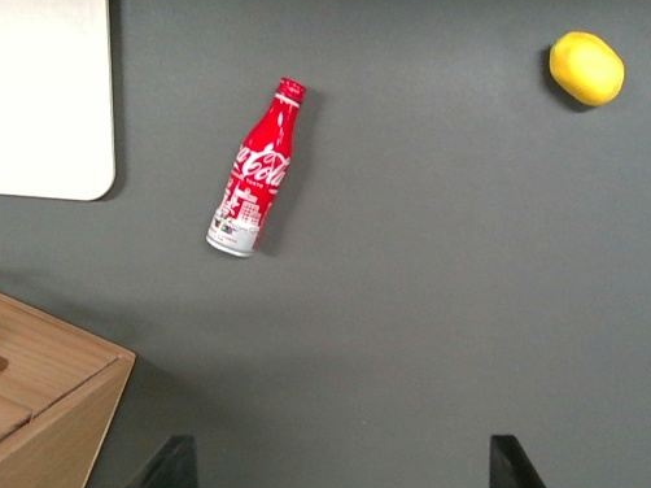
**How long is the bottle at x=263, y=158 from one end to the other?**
I'd guess 18.8 centimeters.

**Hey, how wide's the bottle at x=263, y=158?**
Close to 5.0 centimeters.

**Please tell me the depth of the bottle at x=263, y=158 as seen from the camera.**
About 50.3 centimeters from the camera.

